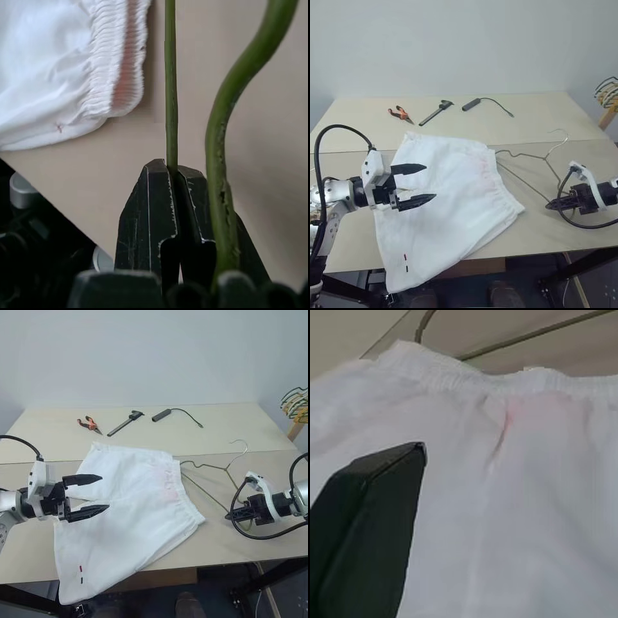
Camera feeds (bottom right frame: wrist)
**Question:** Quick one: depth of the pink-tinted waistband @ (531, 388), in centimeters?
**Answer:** 35.8

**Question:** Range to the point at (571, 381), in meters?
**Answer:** 0.351

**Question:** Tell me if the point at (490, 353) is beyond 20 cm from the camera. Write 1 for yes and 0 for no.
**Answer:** 1

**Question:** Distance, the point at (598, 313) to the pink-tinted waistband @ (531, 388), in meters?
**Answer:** 0.119

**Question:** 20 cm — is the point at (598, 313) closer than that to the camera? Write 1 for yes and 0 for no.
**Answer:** 0

